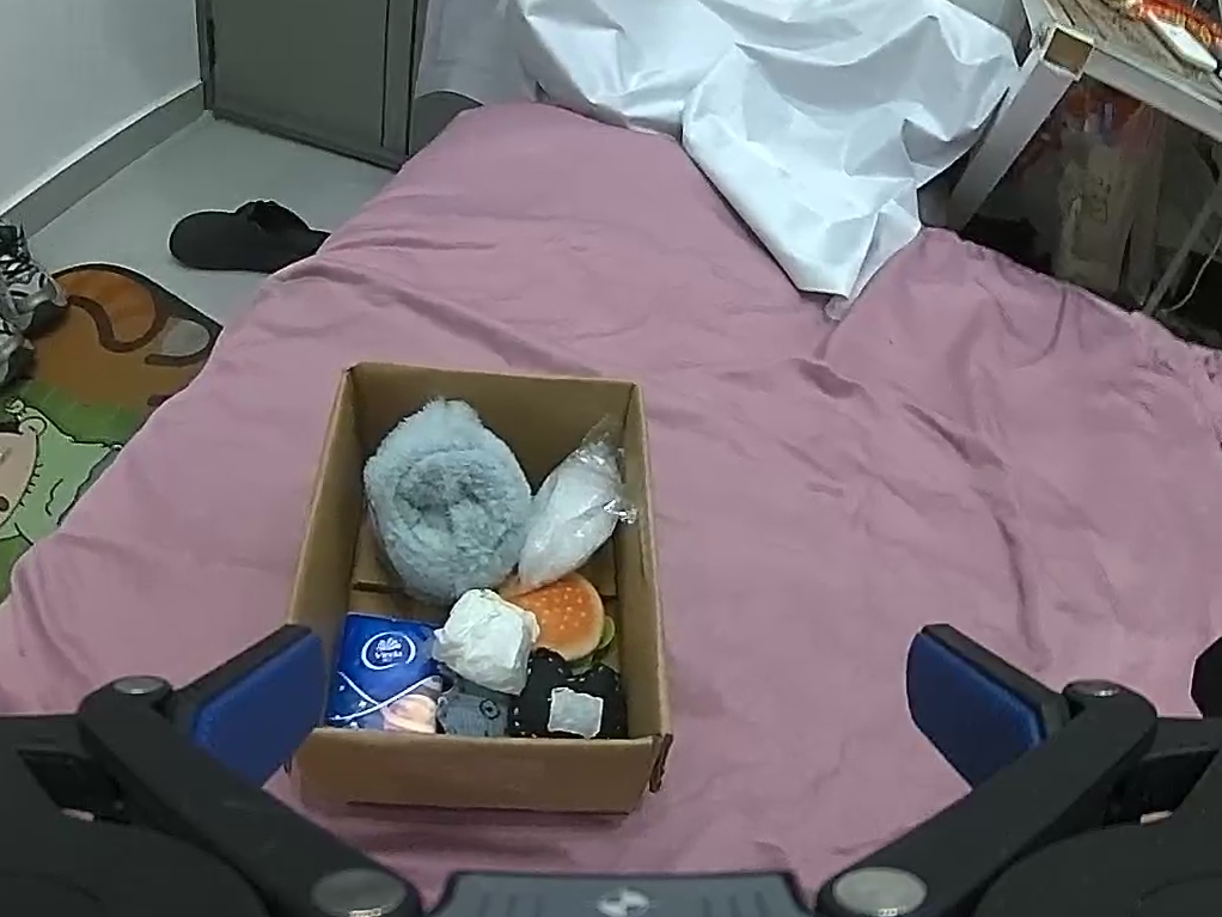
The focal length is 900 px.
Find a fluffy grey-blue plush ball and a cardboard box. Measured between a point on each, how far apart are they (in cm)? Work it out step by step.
Fluffy grey-blue plush ball: at (446, 488), depth ≈ 42.9 cm
Cardboard box: at (539, 417), depth ≈ 48.4 cm
Offset in the image plane ≈ 5.3 cm
Depth offset = 48.4 - 42.9 = 5.5 cm
Distance = √(offset in the image plane² + depth offset²) = √(5.3² + 5.5²) = 7.6 cm
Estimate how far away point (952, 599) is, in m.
0.51
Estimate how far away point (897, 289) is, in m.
0.73
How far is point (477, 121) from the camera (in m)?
0.83
